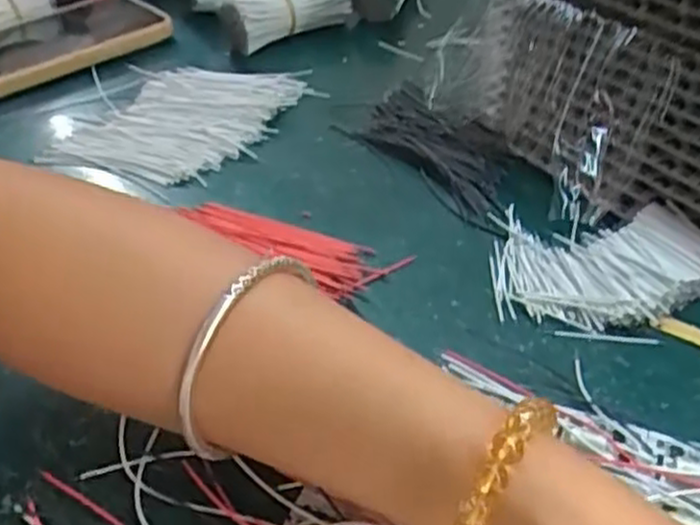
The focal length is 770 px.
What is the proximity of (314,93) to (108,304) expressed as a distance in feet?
0.899

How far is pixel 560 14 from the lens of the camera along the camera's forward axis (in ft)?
1.181

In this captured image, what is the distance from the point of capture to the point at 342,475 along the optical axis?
20.3cm

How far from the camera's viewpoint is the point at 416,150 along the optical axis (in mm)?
408

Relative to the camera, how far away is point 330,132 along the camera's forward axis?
1.438 feet

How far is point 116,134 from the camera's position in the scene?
43.9 centimetres

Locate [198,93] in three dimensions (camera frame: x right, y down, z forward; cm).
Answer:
(-9.0, -10.1, 46.6)

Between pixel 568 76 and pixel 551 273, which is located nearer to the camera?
pixel 551 273

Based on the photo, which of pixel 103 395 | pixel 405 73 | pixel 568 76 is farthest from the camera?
pixel 405 73

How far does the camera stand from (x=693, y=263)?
12.54 inches

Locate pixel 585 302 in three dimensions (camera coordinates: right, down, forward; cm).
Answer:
(9.7, 1.6, 31.1)

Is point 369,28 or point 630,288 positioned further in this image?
point 369,28

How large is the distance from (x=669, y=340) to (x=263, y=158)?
229mm

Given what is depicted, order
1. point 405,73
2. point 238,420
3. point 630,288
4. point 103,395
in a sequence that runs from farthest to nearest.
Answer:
point 405,73, point 630,288, point 103,395, point 238,420

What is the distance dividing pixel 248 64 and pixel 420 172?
0.161 metres

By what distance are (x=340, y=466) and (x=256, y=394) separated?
0.095ft

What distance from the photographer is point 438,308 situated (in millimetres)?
327

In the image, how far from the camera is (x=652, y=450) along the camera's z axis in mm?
262

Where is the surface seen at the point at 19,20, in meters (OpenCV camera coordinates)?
(-0.230, -0.169, 0.552)

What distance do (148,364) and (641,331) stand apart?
19.1 cm

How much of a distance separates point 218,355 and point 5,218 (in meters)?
0.079

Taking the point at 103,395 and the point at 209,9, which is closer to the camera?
the point at 103,395

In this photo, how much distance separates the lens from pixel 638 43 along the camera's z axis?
0.340 meters
